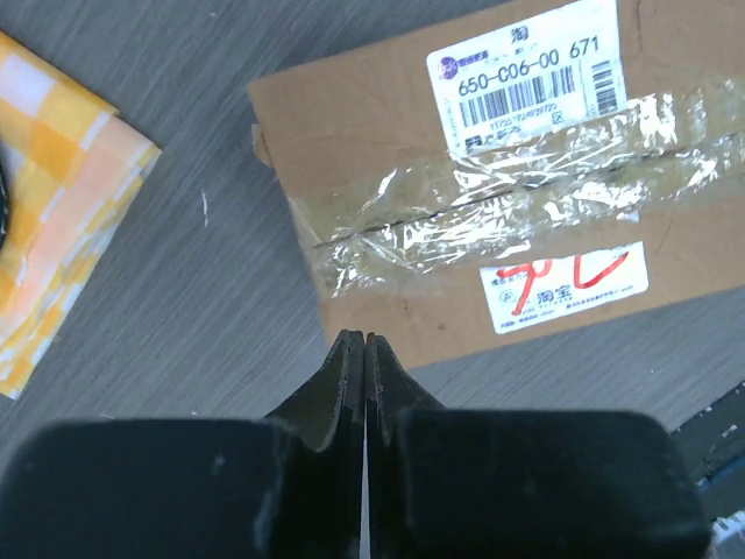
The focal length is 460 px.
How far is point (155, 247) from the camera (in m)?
0.303
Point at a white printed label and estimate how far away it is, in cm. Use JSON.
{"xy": [526, 76], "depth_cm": 18.5}
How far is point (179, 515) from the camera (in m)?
0.029
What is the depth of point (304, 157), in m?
0.195
